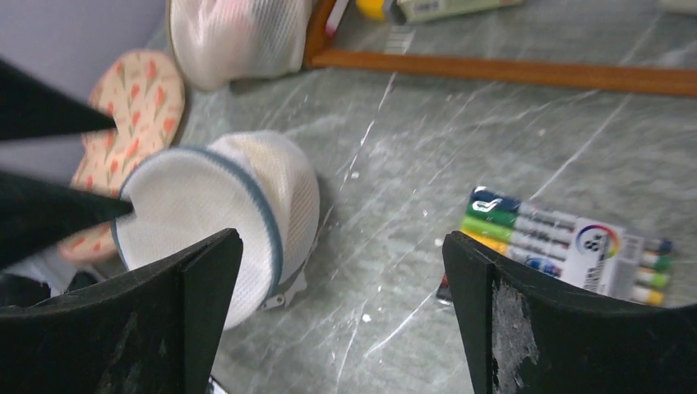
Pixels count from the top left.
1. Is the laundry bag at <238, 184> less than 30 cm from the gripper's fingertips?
Yes.
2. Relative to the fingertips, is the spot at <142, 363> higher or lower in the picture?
Lower.
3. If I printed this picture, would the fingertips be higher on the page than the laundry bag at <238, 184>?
No.
